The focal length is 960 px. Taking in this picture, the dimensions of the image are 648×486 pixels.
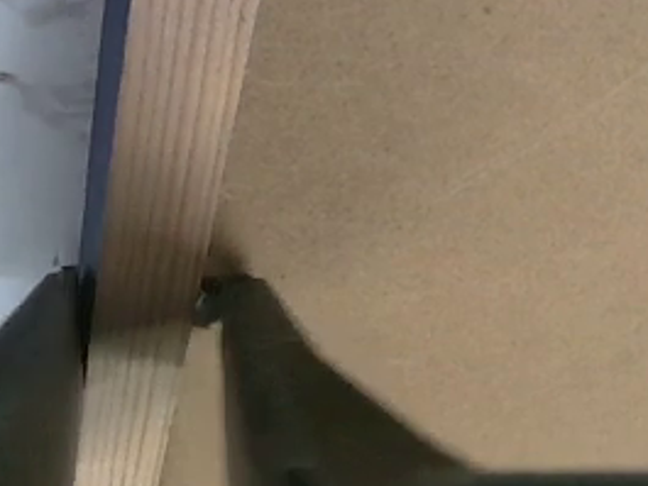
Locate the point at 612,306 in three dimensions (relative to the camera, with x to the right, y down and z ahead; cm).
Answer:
(5.0, 1.1, 17.8)

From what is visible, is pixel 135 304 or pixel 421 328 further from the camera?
pixel 421 328

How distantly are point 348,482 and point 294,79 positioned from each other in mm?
69

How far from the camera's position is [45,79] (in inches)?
5.01

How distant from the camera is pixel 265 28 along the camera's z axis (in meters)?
0.124

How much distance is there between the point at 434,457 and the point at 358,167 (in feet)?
0.218

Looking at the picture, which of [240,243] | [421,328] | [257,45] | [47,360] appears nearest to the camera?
[47,360]

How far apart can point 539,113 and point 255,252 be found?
0.047 meters

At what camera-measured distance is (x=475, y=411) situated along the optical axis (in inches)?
7.46

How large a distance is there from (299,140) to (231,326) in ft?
0.103

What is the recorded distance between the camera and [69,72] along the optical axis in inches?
5.02

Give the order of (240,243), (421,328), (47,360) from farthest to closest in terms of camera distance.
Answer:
(421,328) → (240,243) → (47,360)

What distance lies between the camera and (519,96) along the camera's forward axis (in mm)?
142

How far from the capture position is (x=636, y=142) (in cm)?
15.3

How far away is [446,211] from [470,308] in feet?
0.079

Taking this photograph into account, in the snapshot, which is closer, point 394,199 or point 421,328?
point 394,199

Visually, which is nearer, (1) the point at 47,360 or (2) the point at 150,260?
(1) the point at 47,360

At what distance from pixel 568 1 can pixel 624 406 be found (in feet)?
0.313

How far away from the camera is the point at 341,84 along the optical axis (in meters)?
0.133

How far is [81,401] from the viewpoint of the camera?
13.4 centimetres

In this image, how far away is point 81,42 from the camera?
0.125m

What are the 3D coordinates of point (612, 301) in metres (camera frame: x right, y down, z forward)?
(0.050, 0.010, 0.177)

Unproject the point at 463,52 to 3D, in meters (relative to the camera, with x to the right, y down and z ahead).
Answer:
(0.019, -0.026, 0.134)
